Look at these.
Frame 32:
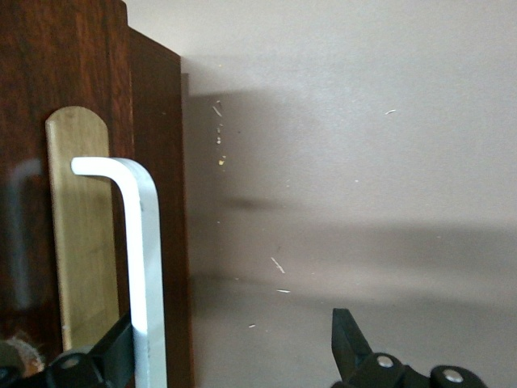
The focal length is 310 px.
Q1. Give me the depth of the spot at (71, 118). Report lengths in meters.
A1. 0.140

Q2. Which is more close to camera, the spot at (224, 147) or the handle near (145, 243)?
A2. handle near (145, 243)

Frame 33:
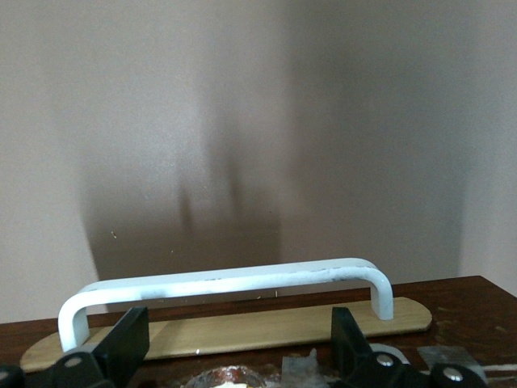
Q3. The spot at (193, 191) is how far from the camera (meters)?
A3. 0.283

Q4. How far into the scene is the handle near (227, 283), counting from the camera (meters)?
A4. 0.154

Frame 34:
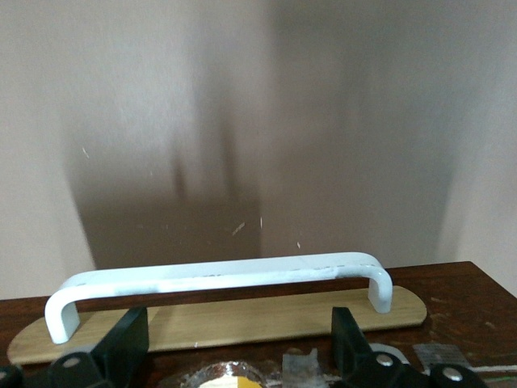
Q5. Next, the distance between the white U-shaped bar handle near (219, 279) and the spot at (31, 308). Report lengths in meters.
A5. 0.134

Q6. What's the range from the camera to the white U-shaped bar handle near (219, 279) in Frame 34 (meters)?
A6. 0.147

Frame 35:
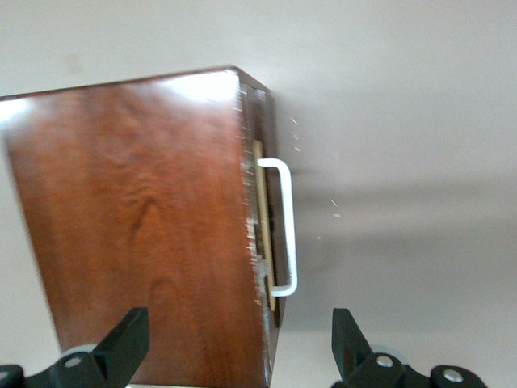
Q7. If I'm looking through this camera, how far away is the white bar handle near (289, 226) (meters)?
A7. 0.354

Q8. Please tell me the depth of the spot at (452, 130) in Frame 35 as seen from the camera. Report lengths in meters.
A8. 0.447

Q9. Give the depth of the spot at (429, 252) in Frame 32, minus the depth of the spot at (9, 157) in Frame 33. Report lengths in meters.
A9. -0.042

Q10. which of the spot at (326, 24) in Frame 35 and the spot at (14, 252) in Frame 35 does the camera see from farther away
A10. spot at (14, 252) in Frame 35

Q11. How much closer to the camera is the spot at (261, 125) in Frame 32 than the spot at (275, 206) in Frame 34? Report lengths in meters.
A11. 0.043

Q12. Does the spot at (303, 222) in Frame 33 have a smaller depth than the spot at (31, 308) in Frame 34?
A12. no

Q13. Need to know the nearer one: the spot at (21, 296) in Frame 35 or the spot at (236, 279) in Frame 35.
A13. spot at (236, 279) in Frame 35

